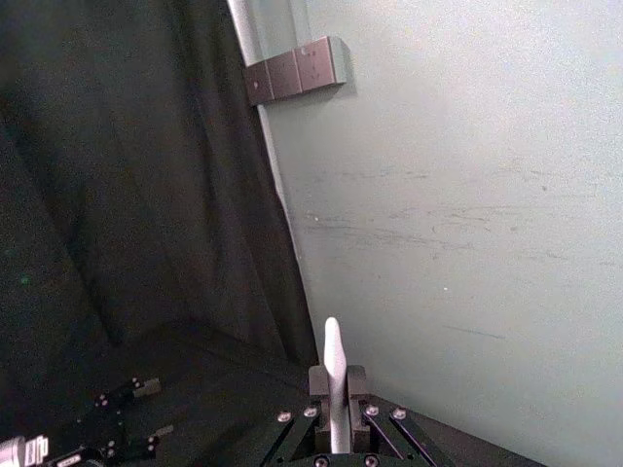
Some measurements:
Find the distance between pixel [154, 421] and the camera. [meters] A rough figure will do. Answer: 0.63 m
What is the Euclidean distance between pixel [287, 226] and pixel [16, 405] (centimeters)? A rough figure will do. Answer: 68 cm
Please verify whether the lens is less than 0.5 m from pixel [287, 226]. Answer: no
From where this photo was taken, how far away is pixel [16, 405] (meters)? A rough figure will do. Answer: 0.76 m
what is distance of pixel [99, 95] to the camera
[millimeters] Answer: 783 mm
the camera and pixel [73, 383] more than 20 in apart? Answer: yes
